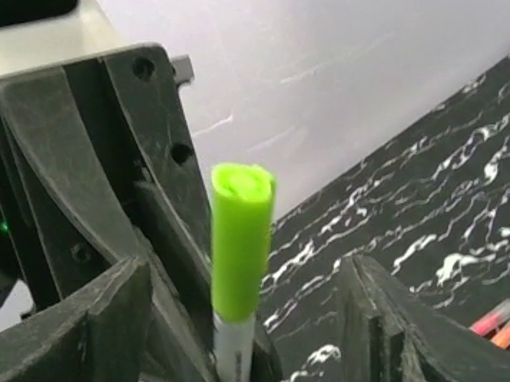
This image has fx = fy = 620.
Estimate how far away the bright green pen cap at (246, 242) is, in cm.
12.8
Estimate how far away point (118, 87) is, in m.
0.205
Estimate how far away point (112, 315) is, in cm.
11.6
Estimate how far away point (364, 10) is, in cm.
78.4
